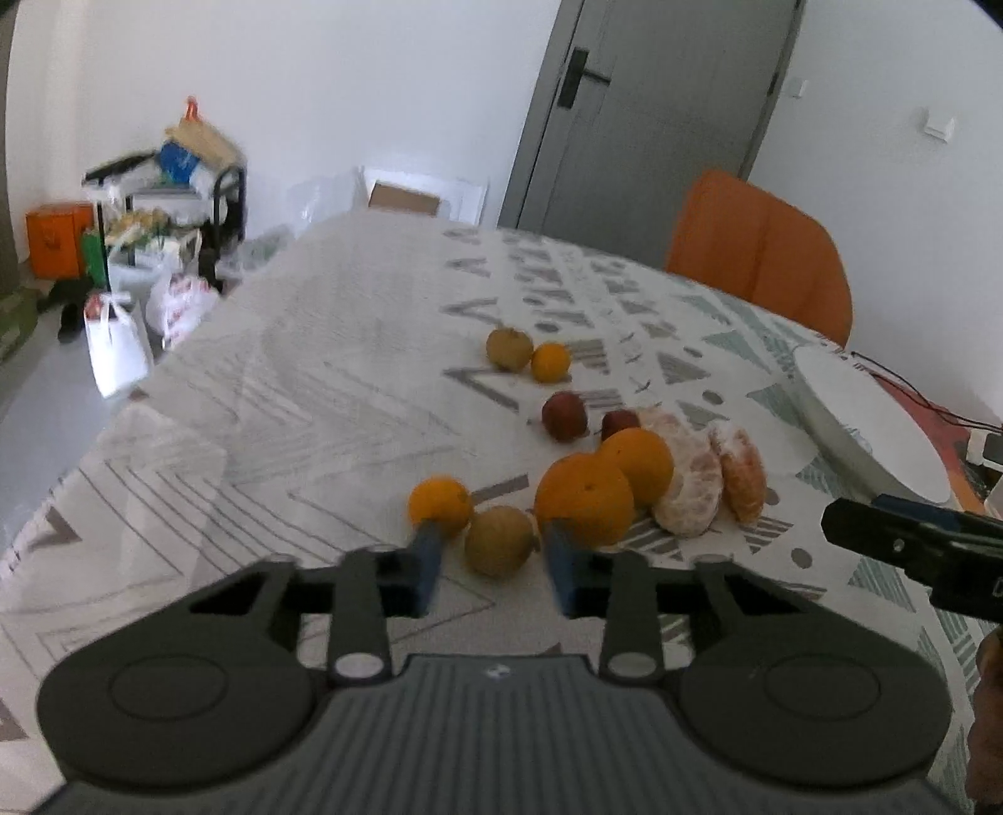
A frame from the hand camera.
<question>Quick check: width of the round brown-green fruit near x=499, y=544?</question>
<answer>From the image, the width of the round brown-green fruit near x=499, y=544 is estimated at 0.025 meters.</answer>
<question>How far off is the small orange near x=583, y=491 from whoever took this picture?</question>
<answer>In camera coordinates, the small orange near x=583, y=491 has a depth of 0.178 meters.</answer>
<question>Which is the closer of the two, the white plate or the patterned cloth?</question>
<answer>Measured from the camera, the closer of the white plate and the patterned cloth is the patterned cloth.</answer>
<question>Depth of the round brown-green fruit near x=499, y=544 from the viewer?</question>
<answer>The round brown-green fruit near x=499, y=544 appears at a camera distance of 0.163 meters.</answer>
